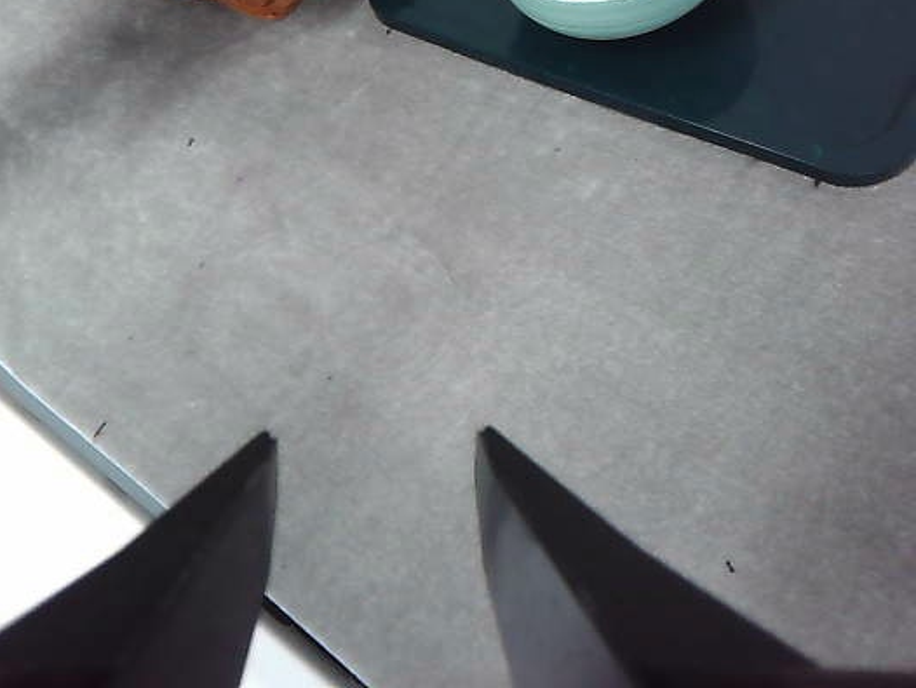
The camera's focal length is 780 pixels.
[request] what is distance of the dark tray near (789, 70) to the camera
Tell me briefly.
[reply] Around 12.8 inches.
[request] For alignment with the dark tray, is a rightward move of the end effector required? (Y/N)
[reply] Y.
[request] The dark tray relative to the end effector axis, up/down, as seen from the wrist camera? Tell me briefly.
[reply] Jog 1.2 inches up.
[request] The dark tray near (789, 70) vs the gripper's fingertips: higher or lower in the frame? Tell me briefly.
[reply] In the frame, the dark tray near (789, 70) appears higher than the gripper's fingertips.
